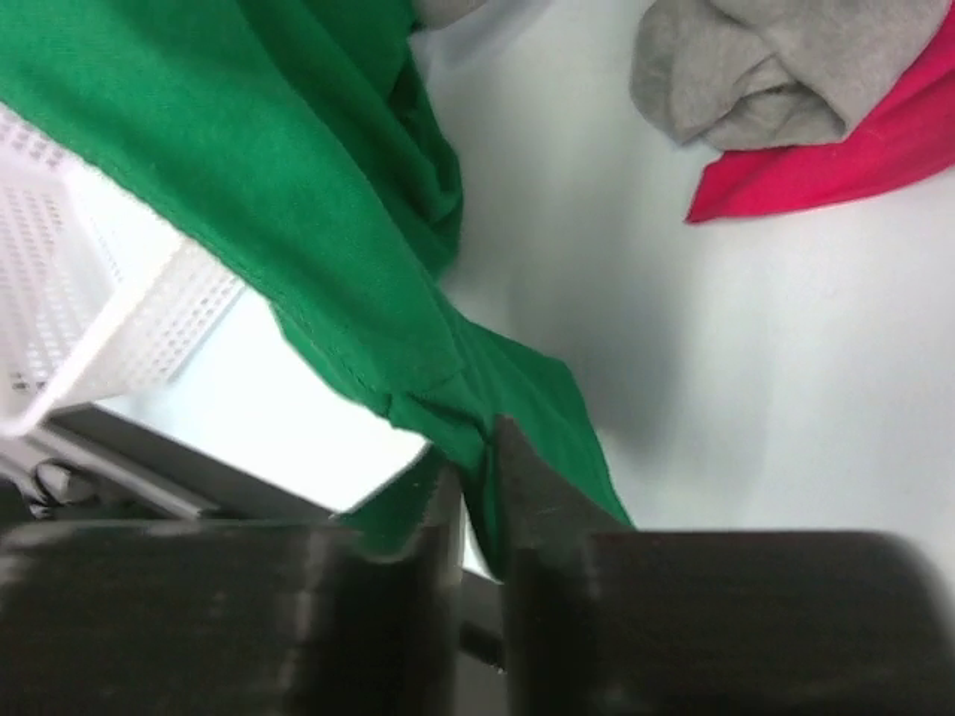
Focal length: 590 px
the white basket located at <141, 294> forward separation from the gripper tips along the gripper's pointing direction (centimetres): 16.0
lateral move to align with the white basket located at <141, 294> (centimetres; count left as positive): 19.8
